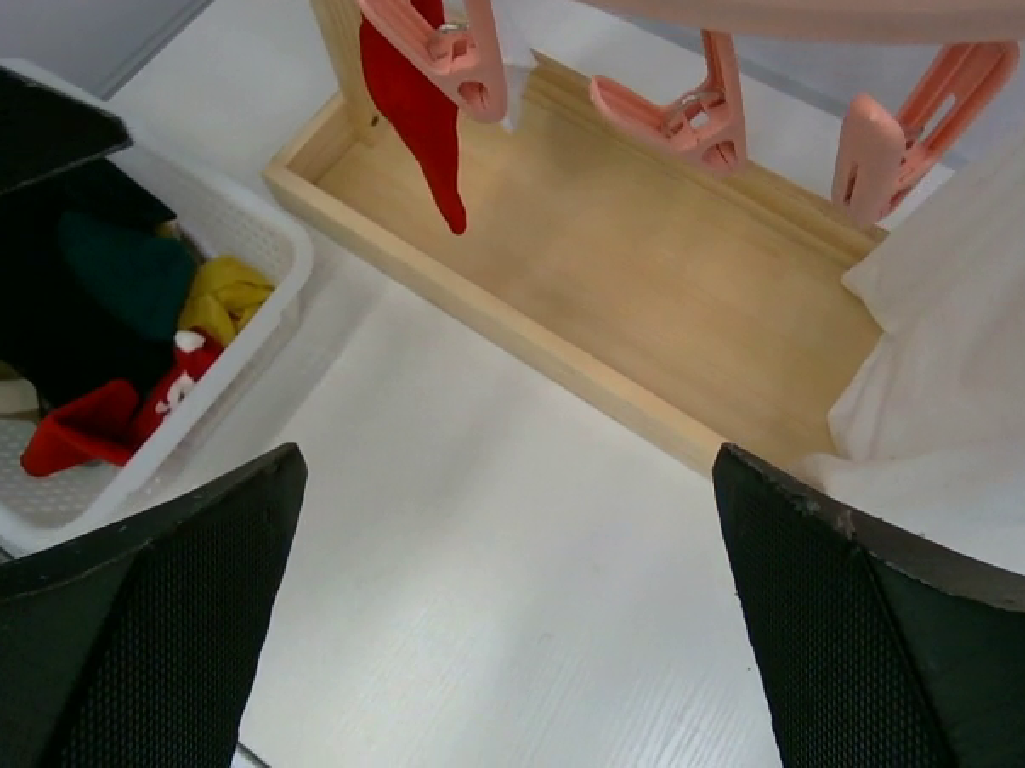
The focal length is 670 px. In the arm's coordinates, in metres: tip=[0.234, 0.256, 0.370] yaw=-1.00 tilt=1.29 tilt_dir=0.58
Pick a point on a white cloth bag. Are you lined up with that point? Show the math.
White cloth bag: at (964, 344)
Where the gripper would land, going straight down: (520, 598)
Error right in the image ≈ 0.265 m
Error up in the image ≈ 0.130 m
Image right, in the arm's axes = (cos(yaw), sin(yaw)) = (cos(-1.00), sin(-1.00)) = (0.540, -0.841)
Image up, in the arm's axes = (-sin(yaw), cos(yaw)) = (0.841, 0.540)
Move = error right × image right + error up × image up = 0.265 × (0.540, -0.841) + 0.130 × (0.841, 0.540) = (0.252, -0.153) m
Goal = tip + move = (0.234, 0.256) + (0.252, -0.153) = (0.486, 0.103) m
Length of the move = √(0.252² + (-0.153)²) = 0.295 m
Lined up (within 0.02 m)? 0.295 ≥ 0.02, so no
